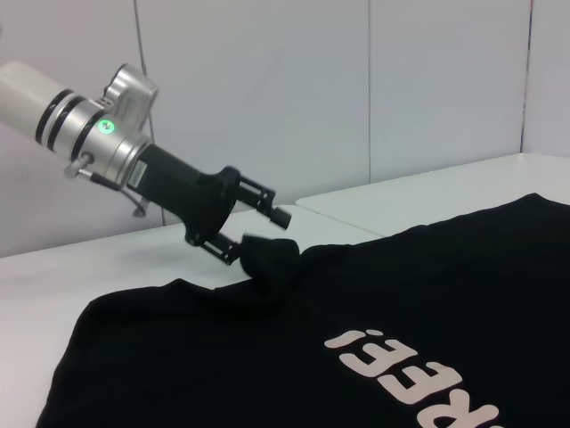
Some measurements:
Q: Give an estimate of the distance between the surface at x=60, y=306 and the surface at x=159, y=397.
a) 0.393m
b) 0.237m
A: b
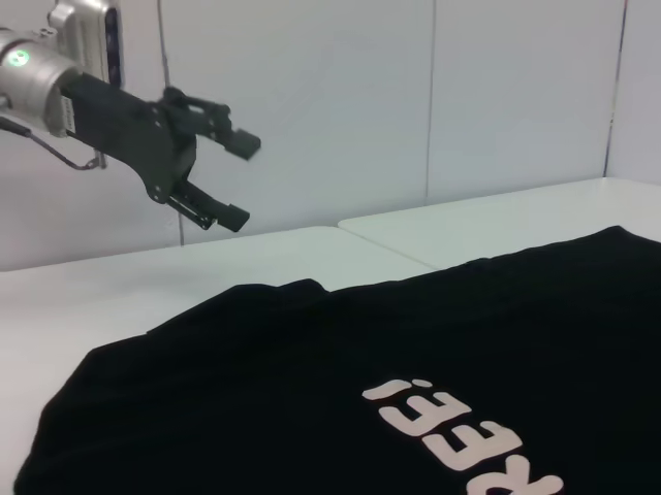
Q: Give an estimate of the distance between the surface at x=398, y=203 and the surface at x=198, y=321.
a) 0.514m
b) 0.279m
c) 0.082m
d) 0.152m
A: a
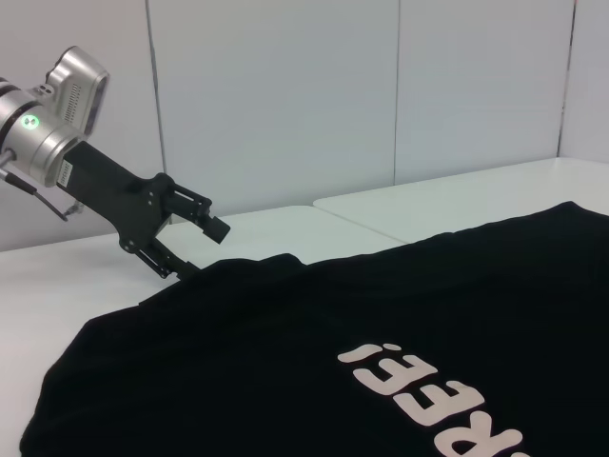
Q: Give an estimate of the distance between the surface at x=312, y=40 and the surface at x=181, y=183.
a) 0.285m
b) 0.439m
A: a
